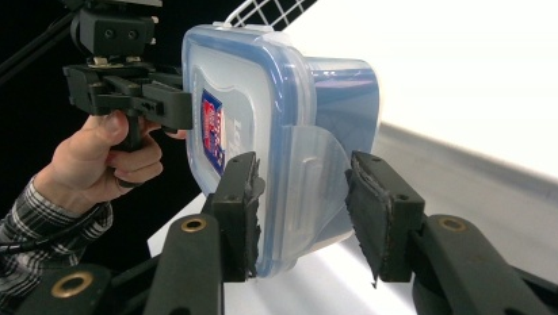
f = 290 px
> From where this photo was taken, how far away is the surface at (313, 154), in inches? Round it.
4 in
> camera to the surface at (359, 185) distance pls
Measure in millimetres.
92 mm
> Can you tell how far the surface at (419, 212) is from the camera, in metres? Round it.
0.07 m
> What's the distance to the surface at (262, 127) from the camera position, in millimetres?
99 mm
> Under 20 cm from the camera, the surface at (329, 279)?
no
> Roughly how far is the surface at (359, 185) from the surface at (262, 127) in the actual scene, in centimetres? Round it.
4 cm
